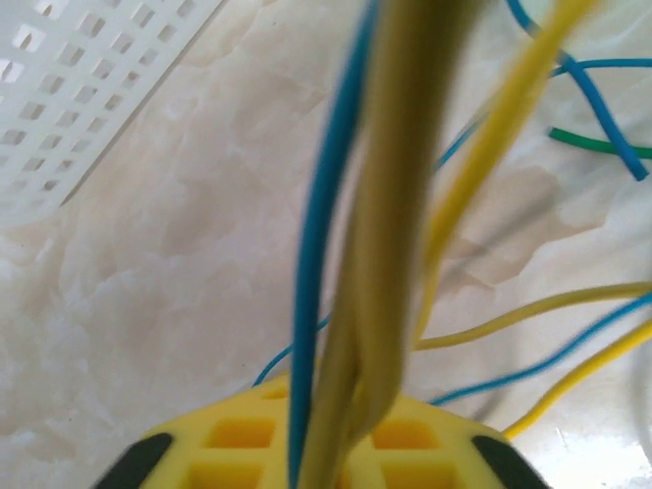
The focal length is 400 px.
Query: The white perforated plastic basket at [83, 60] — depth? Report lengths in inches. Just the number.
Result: 4.6
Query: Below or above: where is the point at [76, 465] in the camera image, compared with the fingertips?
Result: below
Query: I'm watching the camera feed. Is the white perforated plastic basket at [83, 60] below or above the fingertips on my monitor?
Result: above
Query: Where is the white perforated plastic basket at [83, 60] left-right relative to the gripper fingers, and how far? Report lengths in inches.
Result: left 2.8
